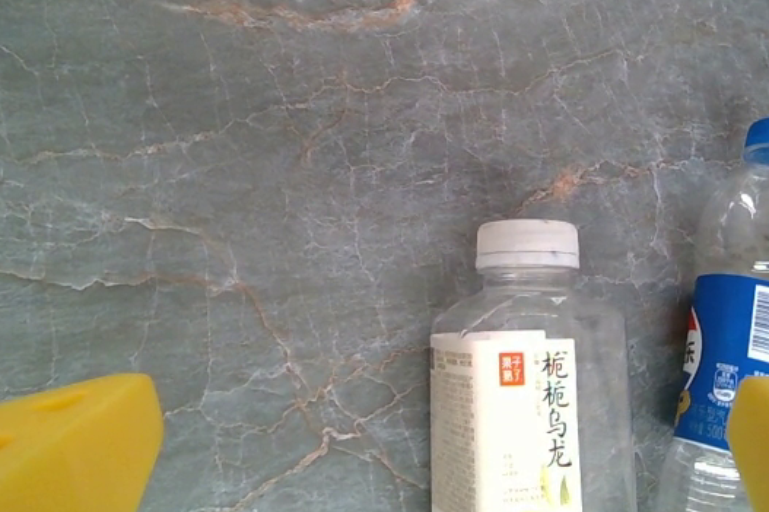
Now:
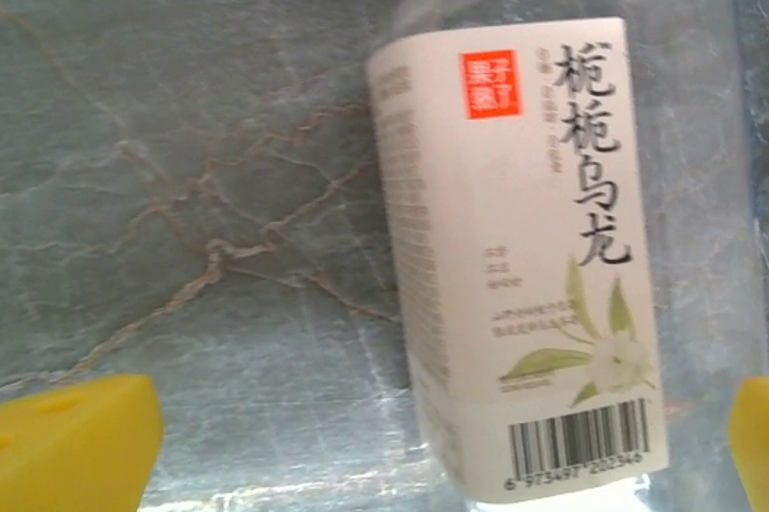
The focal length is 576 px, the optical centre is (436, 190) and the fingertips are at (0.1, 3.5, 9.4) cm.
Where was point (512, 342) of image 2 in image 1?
[512, 506]
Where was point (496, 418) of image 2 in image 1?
out of view
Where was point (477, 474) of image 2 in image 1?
out of view
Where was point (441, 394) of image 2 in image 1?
out of view
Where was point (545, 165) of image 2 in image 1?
[533, 412]
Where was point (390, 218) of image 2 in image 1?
[435, 424]
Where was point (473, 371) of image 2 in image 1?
out of view
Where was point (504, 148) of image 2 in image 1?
[515, 401]
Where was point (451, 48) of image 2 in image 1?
[495, 349]
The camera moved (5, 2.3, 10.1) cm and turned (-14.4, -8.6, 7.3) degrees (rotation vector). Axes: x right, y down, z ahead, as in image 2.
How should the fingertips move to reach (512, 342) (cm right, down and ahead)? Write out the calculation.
In image 1: (512, 506)
Lens distortion: small
Corrected for the turn = (512, 506) rotated by (14.4, 8.6, -7.3) degrees = (620, 329)
Shift in x = 620 - 512 = 108 px
Pixels from centre = 620 - 436 = 184 px
Depth = (focal length * move right - pixels from centre * move ahead) / shift = (576 * 5 - 184 * 10.1) / 108 = (2880 - 1858.4) / 108 = 1021.6 / 108 = 9.5 cm
Right of the camera = (x - centre x) * depth / focal length = (512 - 436) * 9.5 / 576 = 1.3 cm
Down from the camera = (y - centre y) * depth / focal length = (342 - 190) * 9.5 / 576 = 2.5 cm
From the fingertips = (right, down, depth) - fingertips = (1.3, 2.5, 9.5) - (0.1, 3.5, 9.4) = (1.2, -1.0, 0.1) cm
Would the fingertips close on that exact spot? maybe
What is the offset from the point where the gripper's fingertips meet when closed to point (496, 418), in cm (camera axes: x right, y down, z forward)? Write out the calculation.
In image 1: out of view, so can't triangulate
Depth: about 9.5 cm
Right of the camera = (x - centre x) * depth / focal length = (496 - 436) * 9.5 / 576 = 1.0 cm
Down from the camera = (y - centre y) * depth / focal length = (418 - 190) * 9.5 / 576 = 3.8 cm
From the fingertips = (right, down, depth) - fingertips = (1.0, 3.8, 9.5) - (0.1, 3.5, 9.4) = (0.9, 0.3, 0.1) cm
Would the fingertips close on that exact spot? yes
